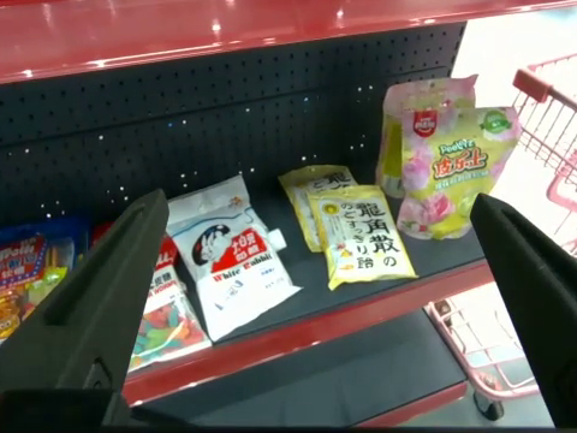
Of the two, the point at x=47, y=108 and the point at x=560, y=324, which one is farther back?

point at x=47, y=108

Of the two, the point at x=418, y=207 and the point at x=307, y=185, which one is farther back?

point at x=307, y=185

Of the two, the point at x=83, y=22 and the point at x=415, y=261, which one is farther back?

point at x=415, y=261

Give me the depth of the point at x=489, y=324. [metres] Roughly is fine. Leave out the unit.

0.93

